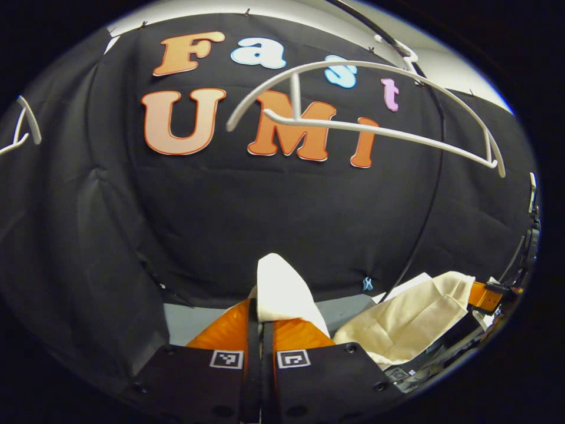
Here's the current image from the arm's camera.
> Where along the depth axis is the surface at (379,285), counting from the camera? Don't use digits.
One thousand four hundred forty-seven millimetres
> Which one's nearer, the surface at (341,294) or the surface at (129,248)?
The surface at (129,248)
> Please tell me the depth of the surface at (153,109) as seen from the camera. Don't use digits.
Five hundred one millimetres
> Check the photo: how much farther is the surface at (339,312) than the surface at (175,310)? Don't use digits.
Two hundred fifty-six millimetres
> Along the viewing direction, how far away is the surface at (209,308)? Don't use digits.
One thousand thirty-eight millimetres
